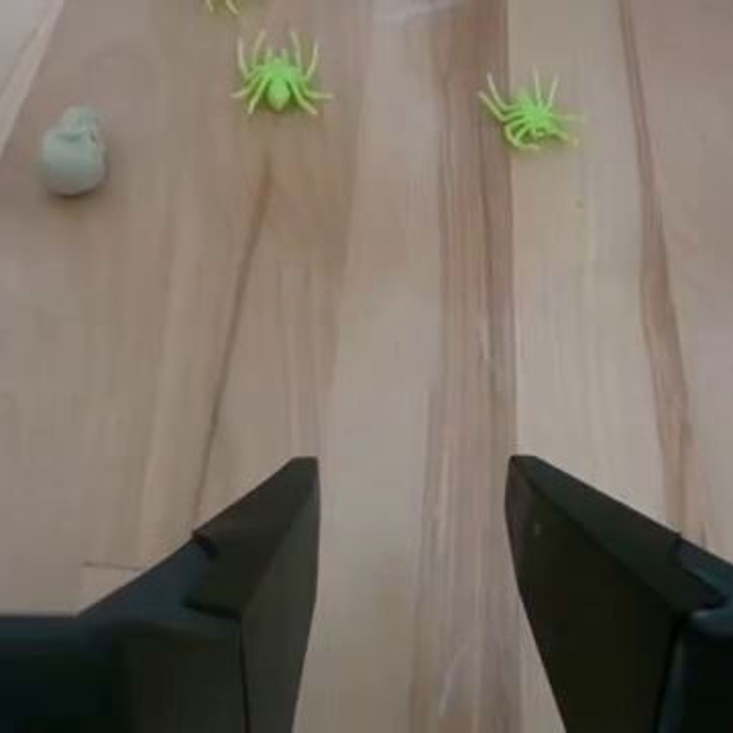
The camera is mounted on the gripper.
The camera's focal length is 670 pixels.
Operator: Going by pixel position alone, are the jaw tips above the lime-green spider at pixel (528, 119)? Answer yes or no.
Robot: no
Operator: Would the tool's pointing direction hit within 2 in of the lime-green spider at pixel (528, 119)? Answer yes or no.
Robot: no
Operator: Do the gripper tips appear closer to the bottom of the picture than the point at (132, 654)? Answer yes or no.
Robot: no
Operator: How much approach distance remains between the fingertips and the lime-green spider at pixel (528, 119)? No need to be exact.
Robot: 12 cm
